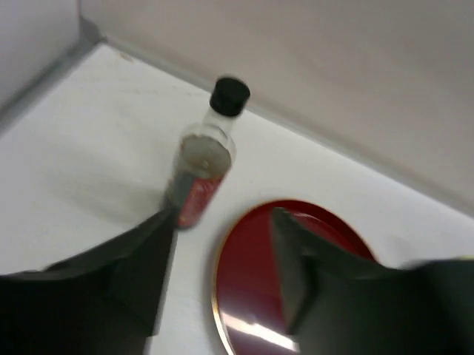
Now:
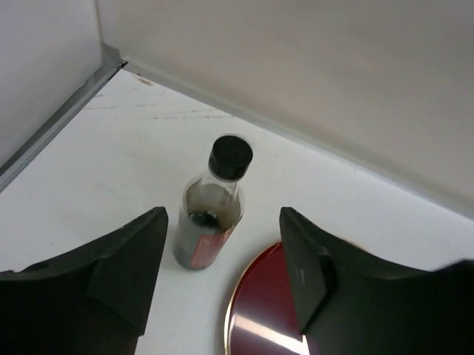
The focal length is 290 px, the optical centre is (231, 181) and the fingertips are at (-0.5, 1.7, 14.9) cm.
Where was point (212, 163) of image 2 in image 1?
[213, 101]
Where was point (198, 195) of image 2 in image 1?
[192, 146]
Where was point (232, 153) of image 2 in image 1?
[233, 91]
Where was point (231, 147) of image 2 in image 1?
[232, 86]
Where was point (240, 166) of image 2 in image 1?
[239, 100]
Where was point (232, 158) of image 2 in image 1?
[233, 94]
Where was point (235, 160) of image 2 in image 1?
[236, 96]
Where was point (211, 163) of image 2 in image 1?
[212, 102]
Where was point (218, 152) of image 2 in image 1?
[220, 91]
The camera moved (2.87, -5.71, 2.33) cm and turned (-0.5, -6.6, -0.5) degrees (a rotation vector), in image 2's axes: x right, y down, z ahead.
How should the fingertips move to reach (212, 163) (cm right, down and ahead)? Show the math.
Same point in image 1: (213, 101)
Lens distortion: small
With the camera's turn undone = (213, 101) rotated by (0.5, 6.6, 0.5) degrees = (247, 98)
Shift in y = 98 - 163 = -65 px
Pixels from centre = 98 - 181 = -83 px
Depth = (focal length * move down - pixels from centre * move ahead) / shift = (290 * (-5.71) - (-83) * 2.33) / (-65) = (-1655.9 - (-193.39)) / (-65) = -1462.51 / (-65) = 22.5 cm
Right of the camera = (x - centre x) * depth / focal length = (212 - 231) * 22.5 / 290 = -1.5 cm
Down from the camera = (y - centre y) * depth / focal length = (163 - 181) * 22.5 / 290 = -1.4 cm
From the fingertips = (right, down, depth) - fingertips = (-1.5, -1.4, 22.5) - (-0.5, 1.7, 14.9) = (-1.0, -3.1, 7.6) cm
Between the fingers? no
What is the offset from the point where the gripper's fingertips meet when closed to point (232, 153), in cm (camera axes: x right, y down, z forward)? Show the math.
Same point in image 1: (233, 91)
Lens distortion: small
With the camera's turn undone = (233, 91) rotated by (0.5, 6.6, 0.5) degrees = (267, 88)
Shift in y = 88 - 153 = -65 px
Pixels from centre = 88 - 181 = -93 px
Depth = (focal length * move down - pixels from centre * move ahead) / shift = (290 * (-5.71) - (-93) * 2.33) / (-65) = (-1655.9 - (-216.69)) / (-65) = -1439.21 / (-65) = 22.1 cm
Right of the camera = (x - centre x) * depth / focal length = (232 - 231) * 22.1 / 290 = 0.1 cm
Down from the camera = (y - centre y) * depth / focal length = (153 - 181) * 22.1 / 290 = -2.1 cm
From the fingertips = (right, down, depth) - fingertips = (0.1, -2.1, 22.1) - (-0.5, 1.7, 14.9) = (0.6, -3.8, 7.2) cm
Between the fingers? no
